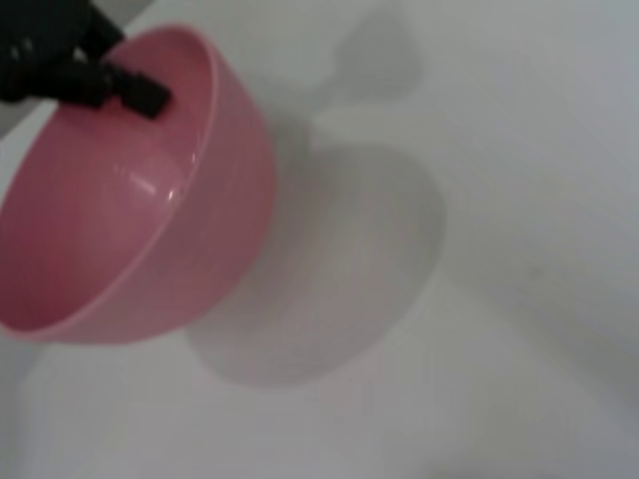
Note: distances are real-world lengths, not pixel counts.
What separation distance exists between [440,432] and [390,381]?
0.031m

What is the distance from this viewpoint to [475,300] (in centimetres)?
25.8

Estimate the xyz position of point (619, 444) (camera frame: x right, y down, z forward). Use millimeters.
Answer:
(98, 68, 203)

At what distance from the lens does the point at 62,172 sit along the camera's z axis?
13.33 inches

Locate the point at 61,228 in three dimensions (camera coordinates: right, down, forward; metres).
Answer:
(-0.144, -0.007, 0.330)

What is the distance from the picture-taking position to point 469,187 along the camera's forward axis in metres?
0.295

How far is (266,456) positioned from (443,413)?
0.266 ft

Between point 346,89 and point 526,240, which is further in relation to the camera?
point 346,89

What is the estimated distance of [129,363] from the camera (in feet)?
1.105

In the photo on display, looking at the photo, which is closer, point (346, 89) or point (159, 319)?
point (159, 319)

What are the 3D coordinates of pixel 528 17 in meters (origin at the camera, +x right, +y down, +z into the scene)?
(0.115, -0.127, 0.346)

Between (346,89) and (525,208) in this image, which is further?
(346,89)

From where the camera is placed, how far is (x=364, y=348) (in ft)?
0.885

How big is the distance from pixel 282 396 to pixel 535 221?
13.8cm

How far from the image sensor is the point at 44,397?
1.168 ft

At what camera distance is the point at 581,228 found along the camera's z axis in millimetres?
255

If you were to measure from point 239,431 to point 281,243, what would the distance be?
0.341ft

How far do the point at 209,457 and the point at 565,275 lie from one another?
17.5 cm

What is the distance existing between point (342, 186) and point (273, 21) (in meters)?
0.214

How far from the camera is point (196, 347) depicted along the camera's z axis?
320 millimetres

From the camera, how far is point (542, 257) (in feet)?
0.837
